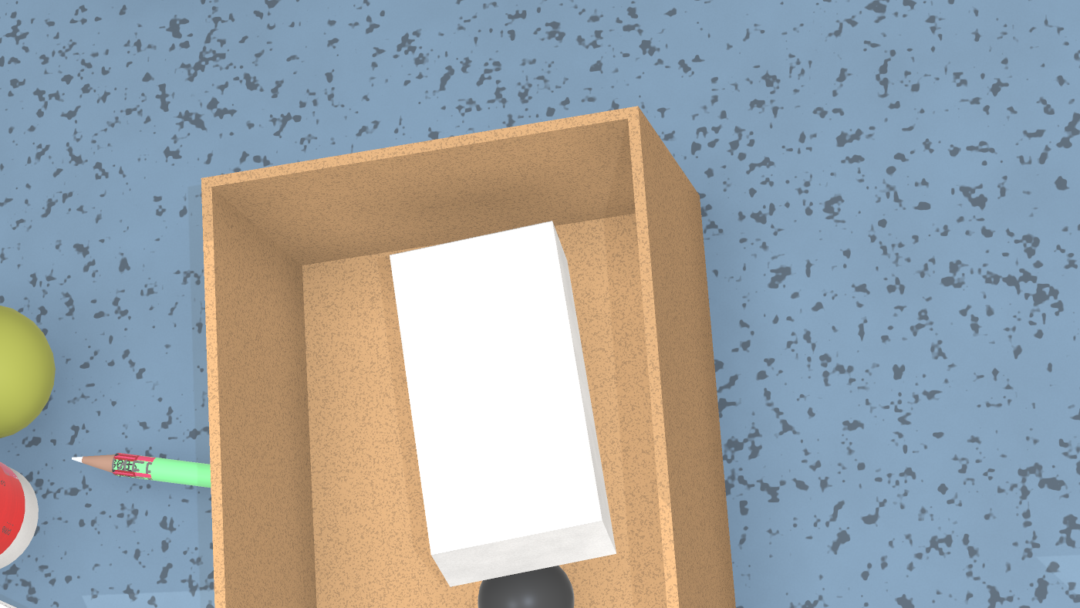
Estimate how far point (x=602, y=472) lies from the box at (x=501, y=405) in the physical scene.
Roughly 0.08 m.
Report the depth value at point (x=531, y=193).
Around 1.35 m.
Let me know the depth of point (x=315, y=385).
About 1.40 m from the camera.
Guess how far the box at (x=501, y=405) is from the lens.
Roughly 1.29 m.
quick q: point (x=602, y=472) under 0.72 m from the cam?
Nope
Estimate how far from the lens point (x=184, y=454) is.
About 1.42 m from the camera.
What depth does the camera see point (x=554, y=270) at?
I'd say 1.32 m.
